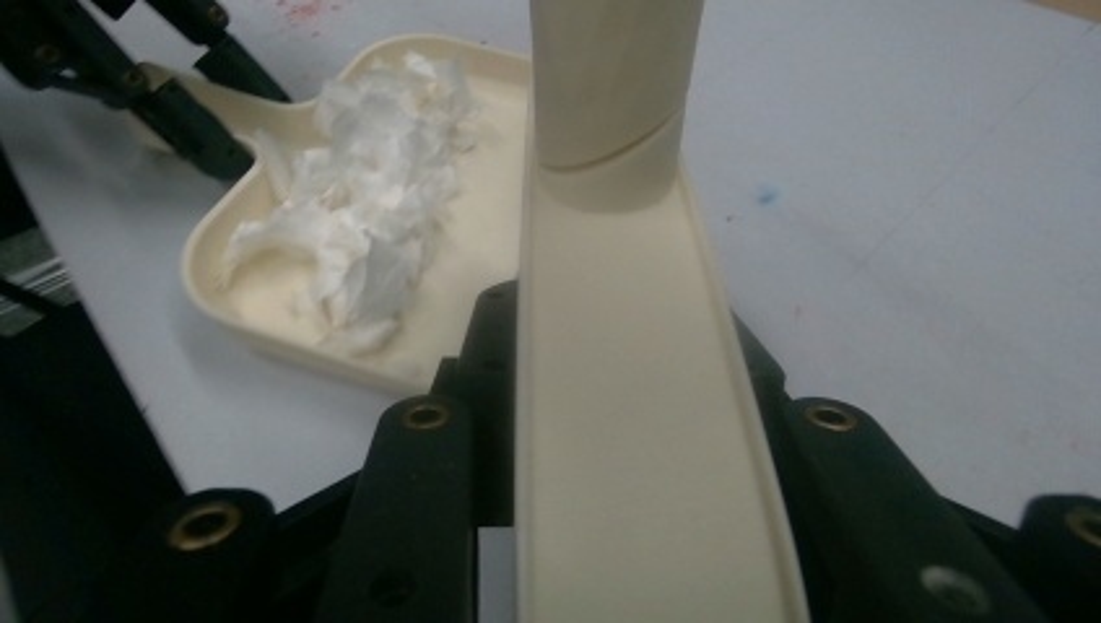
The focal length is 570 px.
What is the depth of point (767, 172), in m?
0.245
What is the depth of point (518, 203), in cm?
23.3
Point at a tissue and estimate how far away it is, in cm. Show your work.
Location: (364, 188)
Opposite edges: (258, 151), (441, 224)
Apparent size = sqrt((441 - 258)^2 + (224 - 151)^2) = 197 px
Real size ≈ 7.8 cm
Distance = focal length * real size / apparent size = 570 * 7.8 / 197 = 22.6 cm
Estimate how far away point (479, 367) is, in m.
0.086
